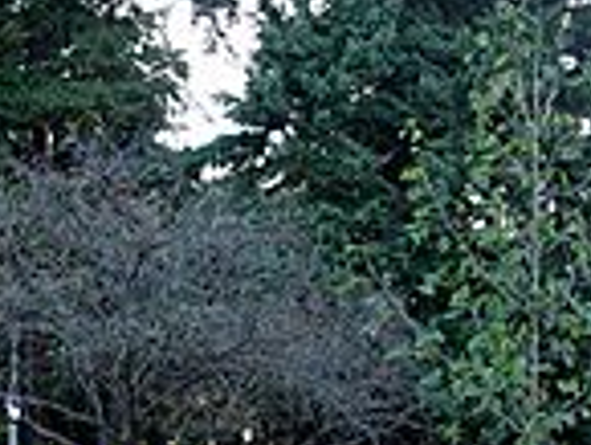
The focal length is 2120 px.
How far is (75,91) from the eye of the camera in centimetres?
3651

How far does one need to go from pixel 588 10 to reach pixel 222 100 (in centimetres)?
729

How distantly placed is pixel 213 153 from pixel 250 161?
66 centimetres

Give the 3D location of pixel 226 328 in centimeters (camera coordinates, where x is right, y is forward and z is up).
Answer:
(-92, 2800, -140)

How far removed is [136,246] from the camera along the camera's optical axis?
2856 centimetres

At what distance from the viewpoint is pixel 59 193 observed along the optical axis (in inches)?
1229

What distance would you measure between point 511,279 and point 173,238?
9025 millimetres

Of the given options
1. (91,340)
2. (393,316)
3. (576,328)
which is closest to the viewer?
(576,328)

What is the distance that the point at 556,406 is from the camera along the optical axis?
74.0 ft

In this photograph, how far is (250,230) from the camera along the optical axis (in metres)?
30.5

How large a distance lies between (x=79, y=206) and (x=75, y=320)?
7.62 feet

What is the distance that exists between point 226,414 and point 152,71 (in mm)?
10132

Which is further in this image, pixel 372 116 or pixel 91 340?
pixel 372 116

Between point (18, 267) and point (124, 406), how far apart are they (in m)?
2.83

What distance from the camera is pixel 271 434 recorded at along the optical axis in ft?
121

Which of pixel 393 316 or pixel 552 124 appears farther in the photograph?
pixel 393 316

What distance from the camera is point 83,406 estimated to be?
3462 centimetres

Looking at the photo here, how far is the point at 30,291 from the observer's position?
2912cm

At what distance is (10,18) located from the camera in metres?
38.8

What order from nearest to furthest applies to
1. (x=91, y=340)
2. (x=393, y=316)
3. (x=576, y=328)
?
(x=576, y=328) < (x=91, y=340) < (x=393, y=316)

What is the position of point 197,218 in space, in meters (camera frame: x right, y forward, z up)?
(-1.39, 29.98, 0.06)

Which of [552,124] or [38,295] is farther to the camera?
[38,295]

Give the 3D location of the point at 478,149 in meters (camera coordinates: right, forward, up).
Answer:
(1.81, 21.04, 0.73)
